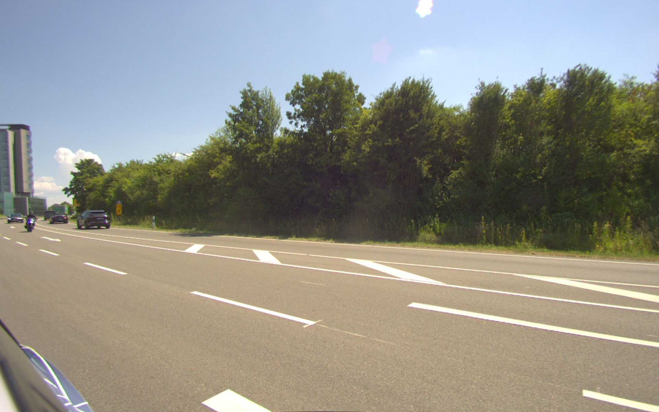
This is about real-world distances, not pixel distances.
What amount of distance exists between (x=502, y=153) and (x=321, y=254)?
10.2m

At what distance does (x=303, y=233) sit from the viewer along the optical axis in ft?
65.6

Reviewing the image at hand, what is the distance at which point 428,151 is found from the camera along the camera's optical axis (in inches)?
662

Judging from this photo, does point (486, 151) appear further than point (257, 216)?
No

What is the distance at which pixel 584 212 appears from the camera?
13487mm

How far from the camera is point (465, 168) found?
56.4ft

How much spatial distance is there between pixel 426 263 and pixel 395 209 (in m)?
8.91

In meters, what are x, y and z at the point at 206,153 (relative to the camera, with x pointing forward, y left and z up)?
(29.39, 10.09, 4.31)

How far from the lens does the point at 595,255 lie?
10.6 metres

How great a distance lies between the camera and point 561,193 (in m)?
13.9

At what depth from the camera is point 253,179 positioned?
2578 cm

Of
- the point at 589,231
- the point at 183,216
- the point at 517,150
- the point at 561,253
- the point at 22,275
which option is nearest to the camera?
the point at 22,275

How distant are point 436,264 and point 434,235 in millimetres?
6353

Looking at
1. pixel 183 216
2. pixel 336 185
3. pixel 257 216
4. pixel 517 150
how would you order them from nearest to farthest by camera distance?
pixel 517 150 < pixel 336 185 < pixel 257 216 < pixel 183 216

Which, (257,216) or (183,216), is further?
(183,216)

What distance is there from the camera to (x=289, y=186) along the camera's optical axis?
22382 millimetres

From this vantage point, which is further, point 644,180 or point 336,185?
point 336,185

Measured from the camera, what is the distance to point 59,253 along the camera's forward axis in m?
12.9

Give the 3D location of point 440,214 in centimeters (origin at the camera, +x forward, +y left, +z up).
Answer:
(1697, -577, -48)

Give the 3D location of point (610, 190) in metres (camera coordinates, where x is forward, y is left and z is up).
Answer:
(14.25, -11.91, 0.57)

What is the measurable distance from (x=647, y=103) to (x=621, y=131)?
1953 millimetres

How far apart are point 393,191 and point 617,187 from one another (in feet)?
30.9

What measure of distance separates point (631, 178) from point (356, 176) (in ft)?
41.8
